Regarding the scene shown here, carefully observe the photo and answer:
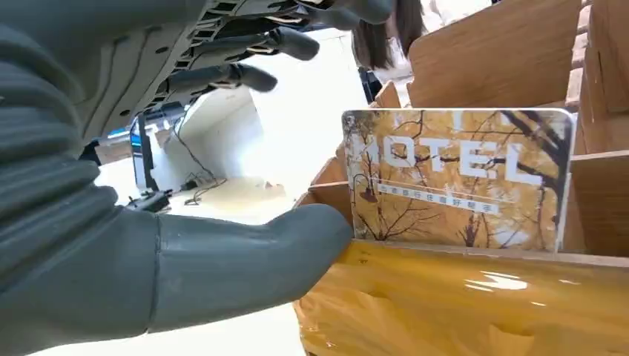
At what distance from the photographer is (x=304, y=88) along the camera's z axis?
491 millimetres

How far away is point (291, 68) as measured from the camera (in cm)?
48.2

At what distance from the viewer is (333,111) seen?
0.516 m

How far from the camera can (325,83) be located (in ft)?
1.680

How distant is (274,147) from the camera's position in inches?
18.30

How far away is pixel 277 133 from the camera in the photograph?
0.467 meters

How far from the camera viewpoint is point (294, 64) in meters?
0.484

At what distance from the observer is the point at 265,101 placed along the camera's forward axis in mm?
460

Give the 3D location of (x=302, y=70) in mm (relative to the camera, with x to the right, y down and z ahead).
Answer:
(-27, -169, 491)

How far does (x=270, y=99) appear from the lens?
0.463 meters
